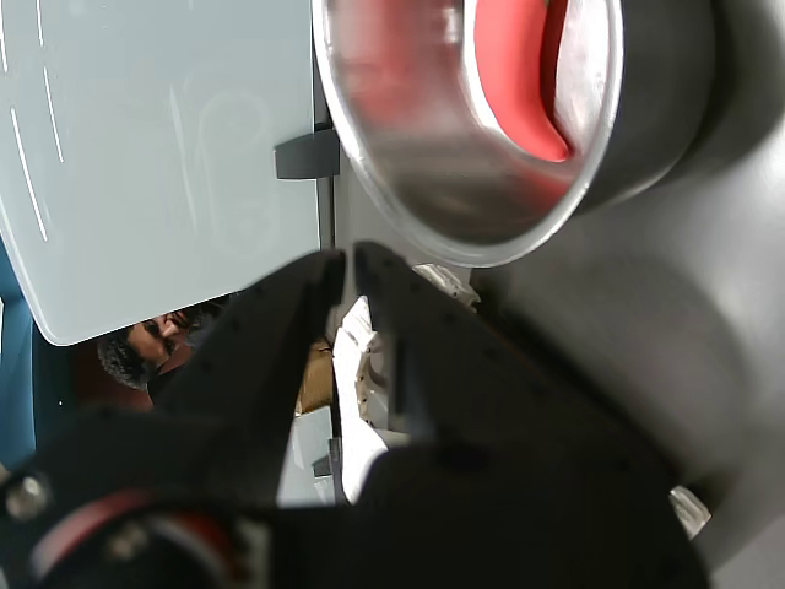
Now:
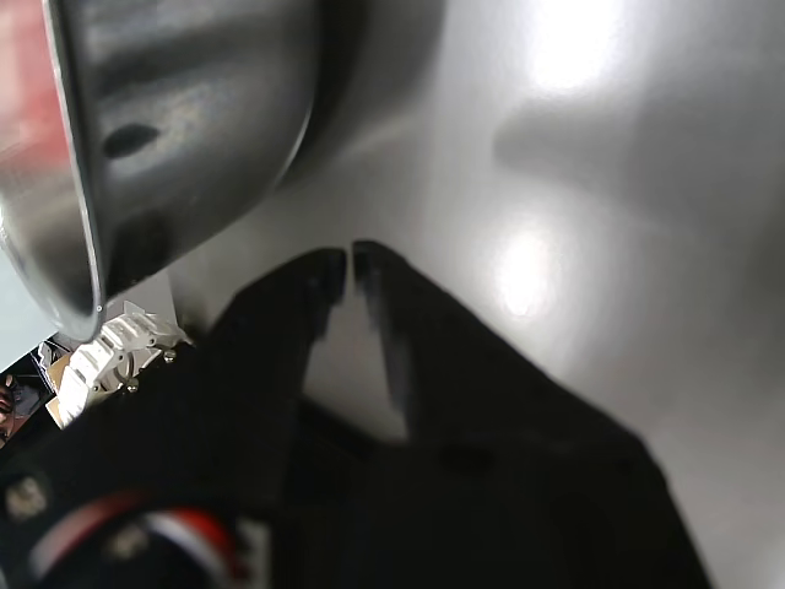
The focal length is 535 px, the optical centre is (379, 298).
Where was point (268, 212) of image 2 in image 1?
[613, 208]
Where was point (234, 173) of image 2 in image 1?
[647, 167]
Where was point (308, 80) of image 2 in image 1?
[696, 117]
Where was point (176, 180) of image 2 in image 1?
[630, 157]
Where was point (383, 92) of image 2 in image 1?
[736, 142]
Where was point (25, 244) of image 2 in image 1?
[380, 170]
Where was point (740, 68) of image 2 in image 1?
out of view
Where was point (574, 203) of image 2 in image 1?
out of view
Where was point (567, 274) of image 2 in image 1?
out of view
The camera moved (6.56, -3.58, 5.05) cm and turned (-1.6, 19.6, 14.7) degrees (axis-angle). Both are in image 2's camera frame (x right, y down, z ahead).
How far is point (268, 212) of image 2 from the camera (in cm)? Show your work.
Same point in image 1: (613, 208)
Lens distortion: too large to triangulate
Estimated depth ≈ 23.2 cm
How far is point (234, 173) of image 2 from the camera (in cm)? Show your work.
Same point in image 1: (647, 167)
Lens distortion: too large to triangulate
Estimated depth ≈ 15.0 cm
